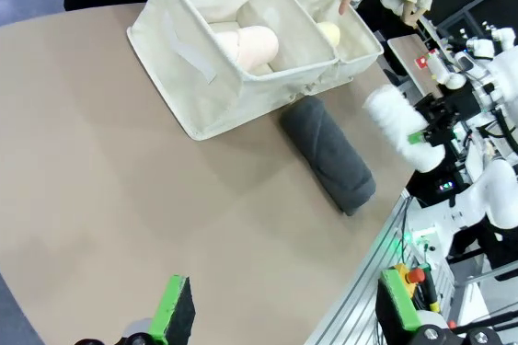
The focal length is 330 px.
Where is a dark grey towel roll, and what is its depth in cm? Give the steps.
Position in the image: (339, 166)
Opposite edges: (294, 104), (364, 203)
Size in the image = sqrt((364 - 294)^2 + (203 - 104)^2) = 121 px
Real size ≈ 20.7 cm
Depth = focal length * real size / size in the image = 330 * 20.7 / 121 = 56.5 cm
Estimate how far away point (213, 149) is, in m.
0.464
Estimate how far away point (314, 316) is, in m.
0.460
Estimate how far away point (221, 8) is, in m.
0.531
